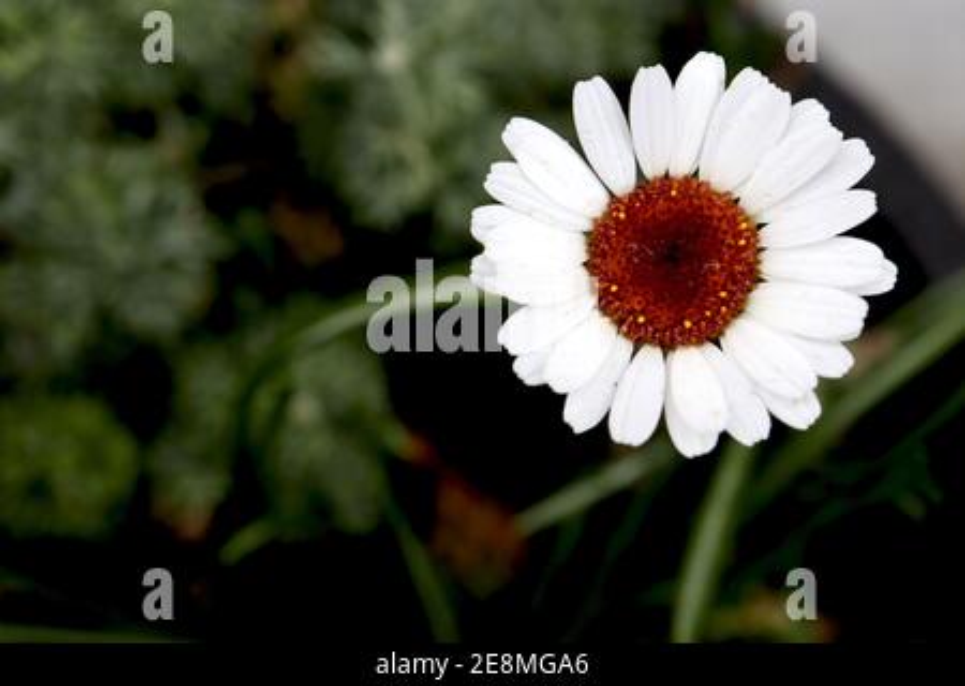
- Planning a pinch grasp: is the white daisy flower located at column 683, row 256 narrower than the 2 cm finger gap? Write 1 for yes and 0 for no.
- 0
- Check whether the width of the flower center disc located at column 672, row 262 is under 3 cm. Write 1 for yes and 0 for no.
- 1
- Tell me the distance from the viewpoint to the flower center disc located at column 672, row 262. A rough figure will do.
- 21 cm
